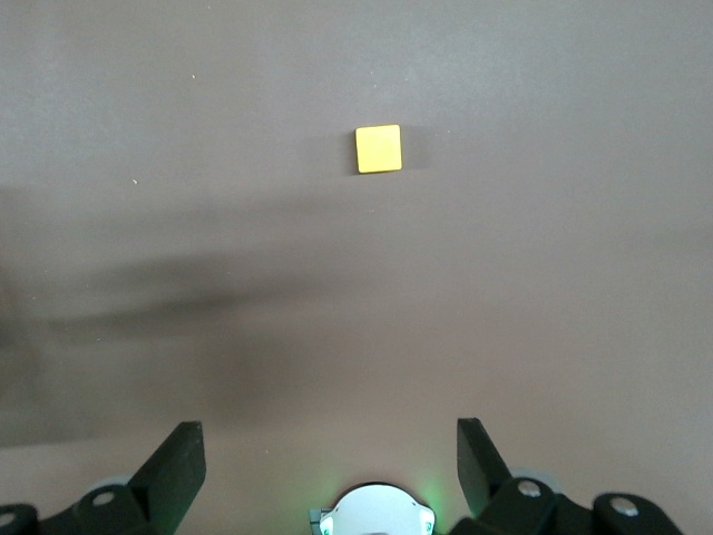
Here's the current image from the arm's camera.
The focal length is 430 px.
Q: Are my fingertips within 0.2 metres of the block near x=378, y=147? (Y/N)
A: N
